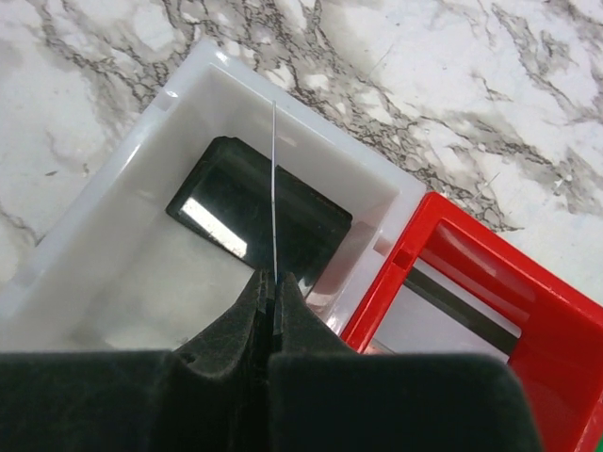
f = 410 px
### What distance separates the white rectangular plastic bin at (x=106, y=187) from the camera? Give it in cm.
16.3 cm

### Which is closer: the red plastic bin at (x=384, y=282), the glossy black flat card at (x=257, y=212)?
the red plastic bin

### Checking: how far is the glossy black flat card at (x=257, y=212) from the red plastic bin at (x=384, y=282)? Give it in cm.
9.2 cm

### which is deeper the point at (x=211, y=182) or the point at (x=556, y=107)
the point at (x=556, y=107)

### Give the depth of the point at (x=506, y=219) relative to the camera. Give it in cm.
27.4 cm

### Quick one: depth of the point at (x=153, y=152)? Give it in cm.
17.4 cm

